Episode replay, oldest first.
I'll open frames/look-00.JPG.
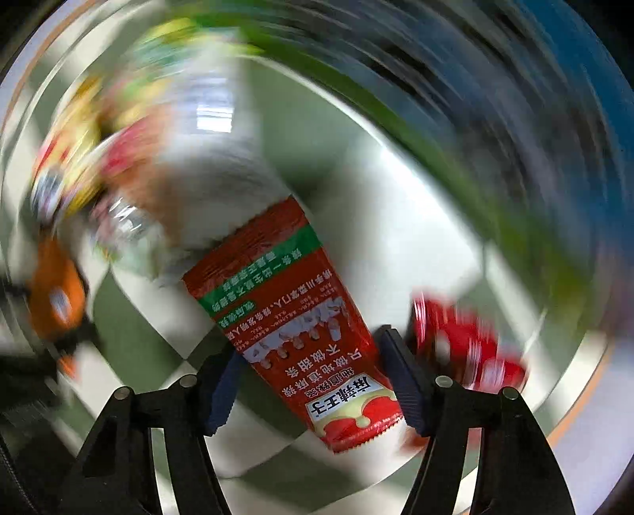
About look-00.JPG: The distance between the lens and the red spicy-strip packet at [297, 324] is 3.6 inches.
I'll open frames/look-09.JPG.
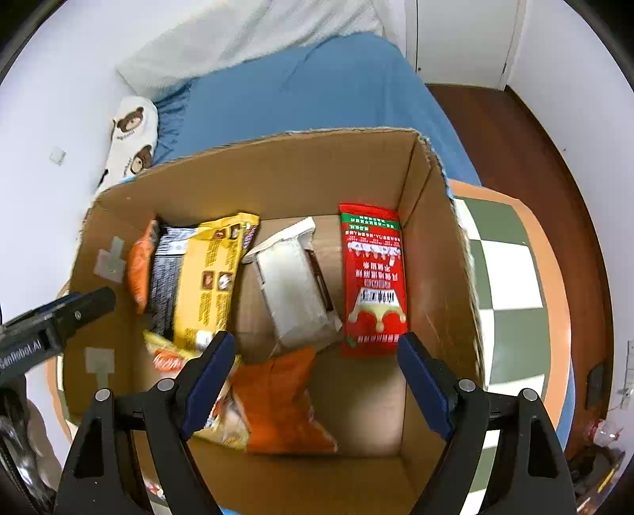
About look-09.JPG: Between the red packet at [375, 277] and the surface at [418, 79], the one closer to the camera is the red packet at [375, 277].
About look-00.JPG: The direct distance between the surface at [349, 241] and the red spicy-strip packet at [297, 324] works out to 1.6 inches.
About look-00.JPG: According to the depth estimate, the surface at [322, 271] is 3.5 inches from the camera.
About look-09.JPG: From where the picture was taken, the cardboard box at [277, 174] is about 7.3 inches away.
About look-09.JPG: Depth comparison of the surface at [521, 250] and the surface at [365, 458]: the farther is the surface at [521, 250].
